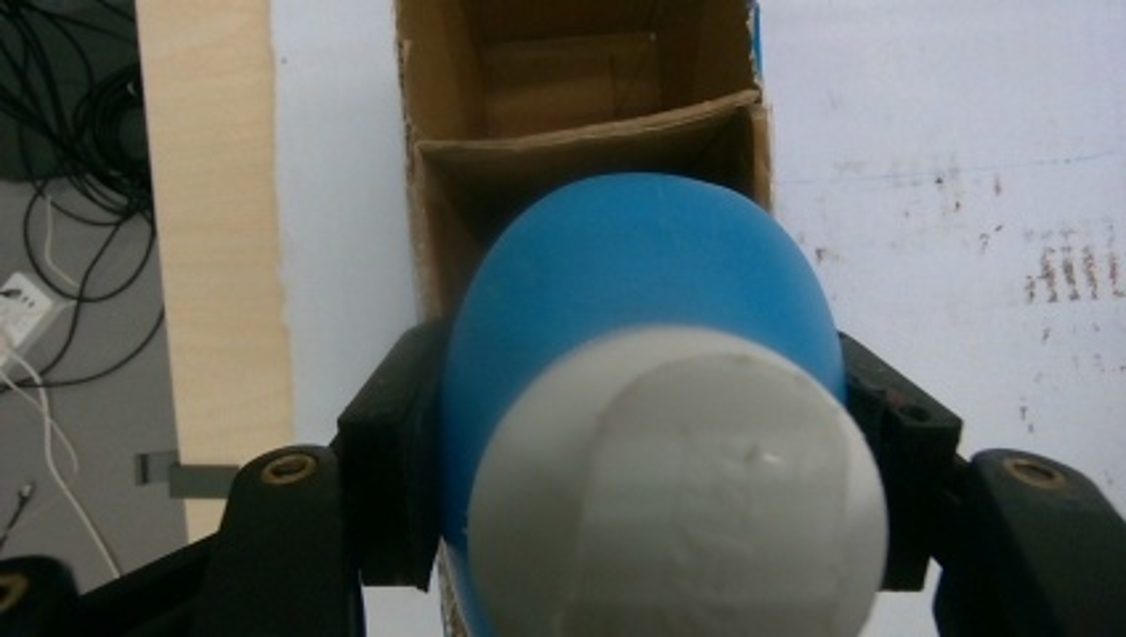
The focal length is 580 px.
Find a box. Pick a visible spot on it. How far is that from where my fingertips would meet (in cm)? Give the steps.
Where the fingertips would meet: at (615, 352), depth ≈ 11.2 cm
Box: at (561, 91), depth ≈ 31.0 cm
Ahead = object depth - fingertip depth = 31.0 - 11.2 = 19.8 cm
Right of the fingertips ≈ -1.0 cm
Down from the fingertips ≈ -12.9 cm
Straight-line distance = √(ahead² + right² + down²) = √(19.8² + (-1.0)² + (-12.9)²) = 23.7 cm
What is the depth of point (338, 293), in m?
0.32
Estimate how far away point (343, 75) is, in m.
0.32
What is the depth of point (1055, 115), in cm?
30.9
